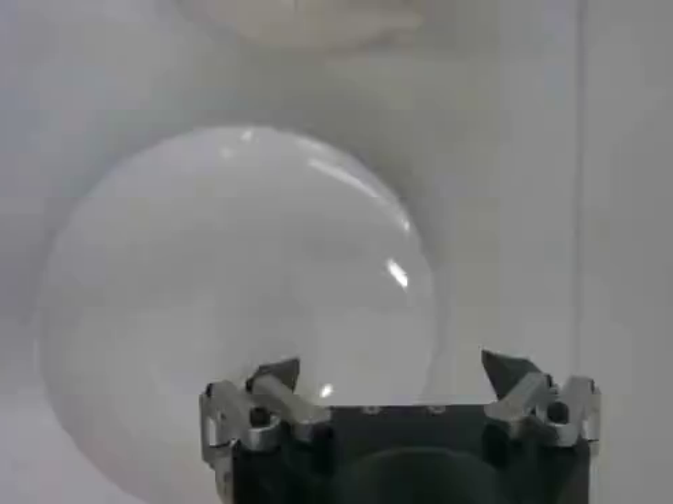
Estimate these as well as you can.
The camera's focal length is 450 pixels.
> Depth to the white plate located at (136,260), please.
14.3 inches
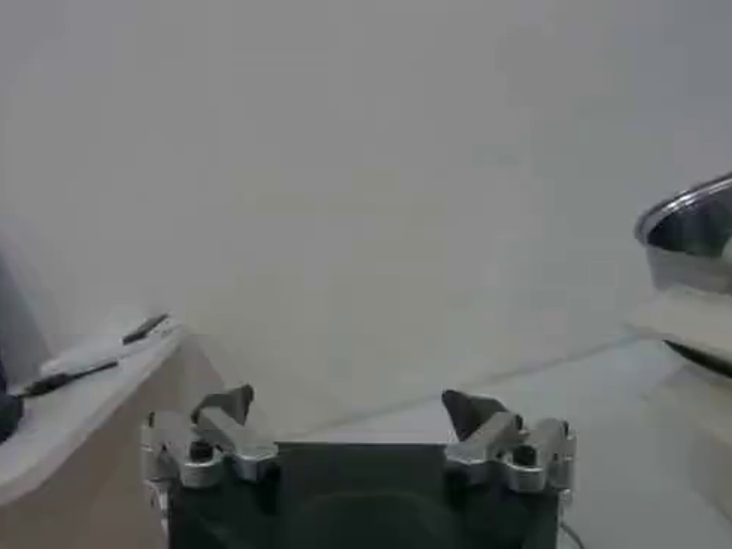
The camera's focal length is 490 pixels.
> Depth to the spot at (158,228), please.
25.7 inches
